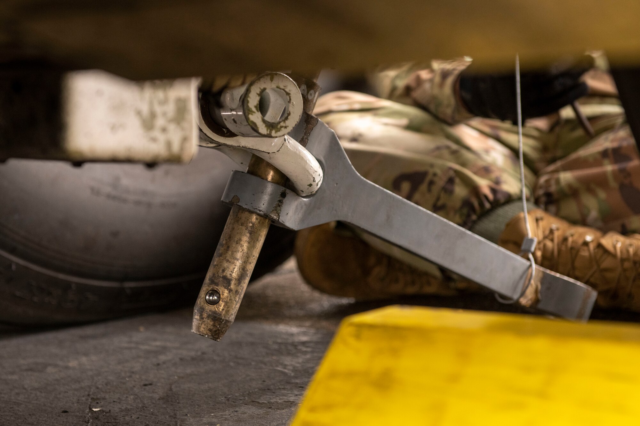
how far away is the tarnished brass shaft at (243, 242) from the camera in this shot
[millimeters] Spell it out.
six hundred forty-four millimetres
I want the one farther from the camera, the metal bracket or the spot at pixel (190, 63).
the metal bracket
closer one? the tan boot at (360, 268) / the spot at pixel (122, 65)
the spot at pixel (122, 65)
